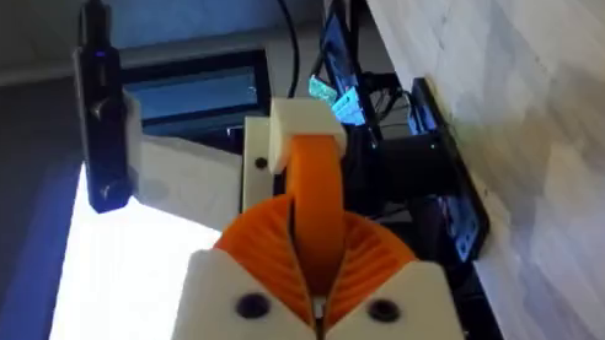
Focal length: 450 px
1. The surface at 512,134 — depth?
Roughly 0.326 meters from the viewpoint.
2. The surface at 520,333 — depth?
Roughly 0.355 meters from the viewpoint.
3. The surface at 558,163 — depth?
Roughly 0.273 meters from the viewpoint.
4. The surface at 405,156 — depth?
Roughly 0.443 meters from the viewpoint.
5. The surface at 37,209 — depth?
Roughly 3.729 meters from the viewpoint.
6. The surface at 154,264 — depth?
Roughly 3.417 meters from the viewpoint.
